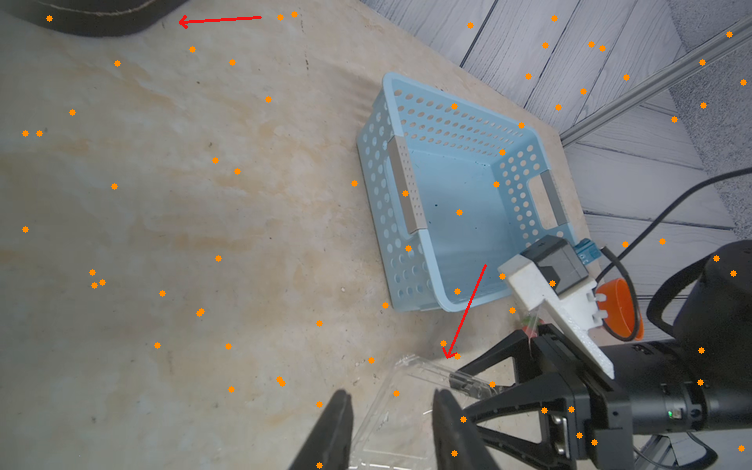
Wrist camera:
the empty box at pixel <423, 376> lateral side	right
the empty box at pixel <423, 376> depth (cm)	26.7
